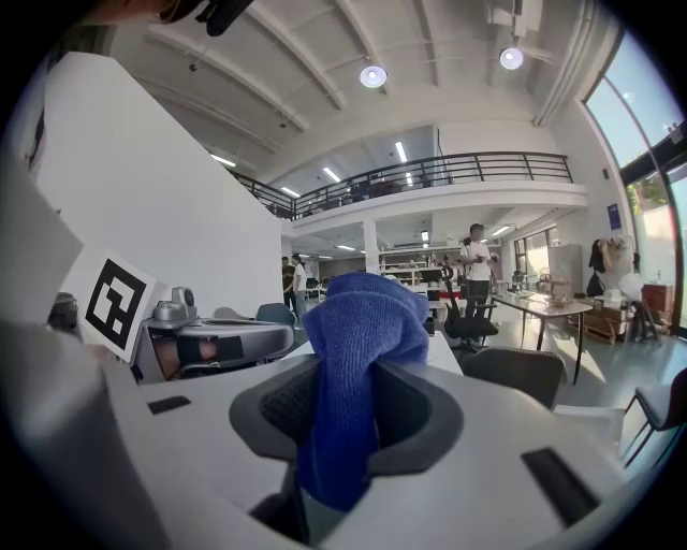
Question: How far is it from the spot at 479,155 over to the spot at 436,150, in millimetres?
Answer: 2070 millimetres.

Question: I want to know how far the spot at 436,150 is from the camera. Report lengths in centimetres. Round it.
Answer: 406 centimetres.

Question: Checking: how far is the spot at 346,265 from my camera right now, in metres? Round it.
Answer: 7.08 metres.

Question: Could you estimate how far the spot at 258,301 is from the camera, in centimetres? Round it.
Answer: 208 centimetres.

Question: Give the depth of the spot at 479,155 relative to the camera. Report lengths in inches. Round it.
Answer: 98 inches.

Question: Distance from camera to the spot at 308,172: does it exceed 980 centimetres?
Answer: Nope.

